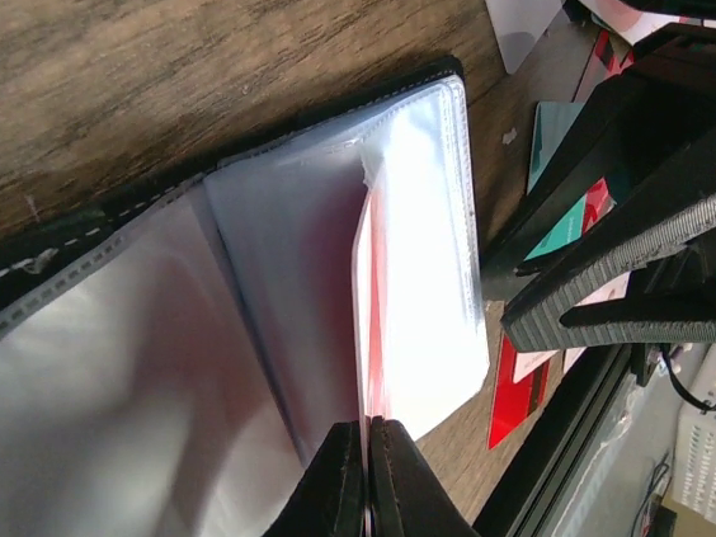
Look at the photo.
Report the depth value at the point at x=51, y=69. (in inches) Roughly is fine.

3in

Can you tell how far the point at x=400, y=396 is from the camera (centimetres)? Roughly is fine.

13cm

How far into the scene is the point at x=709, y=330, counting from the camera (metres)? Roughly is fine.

0.14m

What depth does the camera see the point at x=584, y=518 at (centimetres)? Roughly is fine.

37cm

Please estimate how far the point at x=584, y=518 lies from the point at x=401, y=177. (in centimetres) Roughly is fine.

37cm

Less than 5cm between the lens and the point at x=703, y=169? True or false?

false

